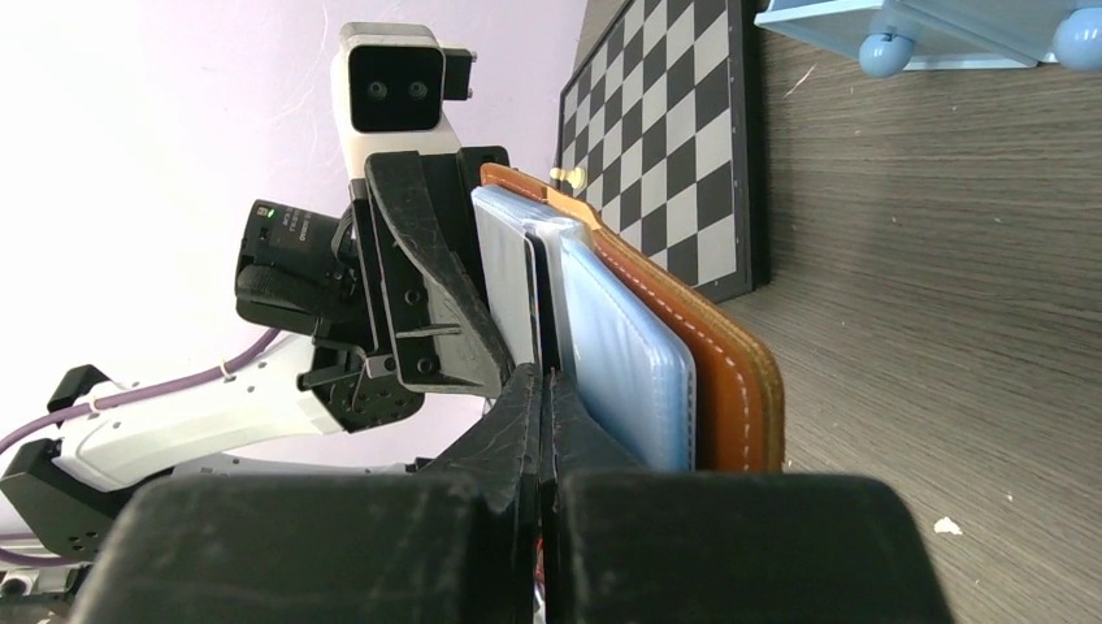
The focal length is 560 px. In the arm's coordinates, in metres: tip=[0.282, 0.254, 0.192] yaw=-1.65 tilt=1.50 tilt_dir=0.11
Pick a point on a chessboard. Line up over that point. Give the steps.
Chessboard: pixel (663, 98)
Going straight down, the gripper lands at: (983, 442)
Offset right in the picture: about -0.118 m
Offset up in the picture: about 0.291 m
Picture right, in the arm's axes = (cos(yaw), sin(yaw)) = (cos(-1.65), sin(-1.65)) = (-0.079, -0.997)
Picture up, in the arm's axes = (-sin(yaw), cos(yaw)) = (0.997, -0.079)
Move = offset right * picture right + offset up * picture up = -0.118 * (-0.079, -0.997) + 0.291 * (0.997, -0.079) = (0.299, 0.095) m
Target = tip + move = (0.282, 0.254) + (0.299, 0.095) = (0.581, 0.349) m
Length of the move = sqrt(0.299^2 + 0.095^2) = 0.314 m
Lined up before moving (within 0.02 m)? 0.314 >= 0.02, so no
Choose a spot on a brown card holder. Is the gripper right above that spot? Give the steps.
Brown card holder: pixel (740, 386)
Going straight down, the gripper lands at: (983, 442)
Offset right in the picture: about 0.065 m (measured parallel to the ground, though from here the point appears left of the landing spot)
Offset up in the picture: about -0.024 m (measured parallel to the ground, though from here the point appears above the landing spot)
Picture right, in the arm's axes = (cos(yaw), sin(yaw)) = (cos(-1.65), sin(-1.65)) = (-0.079, -0.997)
Picture up, in the arm's axes = (-sin(yaw), cos(yaw)) = (0.997, -0.079)
Move = offset right * picture right + offset up * picture up = 0.065 * (-0.079, -0.997) + (-0.024) * (0.997, -0.079) = (-0.029, -0.063) m
Target = tip + move = (0.282, 0.254) + (-0.029, -0.063) = (0.253, 0.191) m
Length of the move = sqrt((-0.029)^2 + (-0.063)^2) = 0.069 m
Lined up (within 0.02 m)? 0.069 >= 0.02, so no
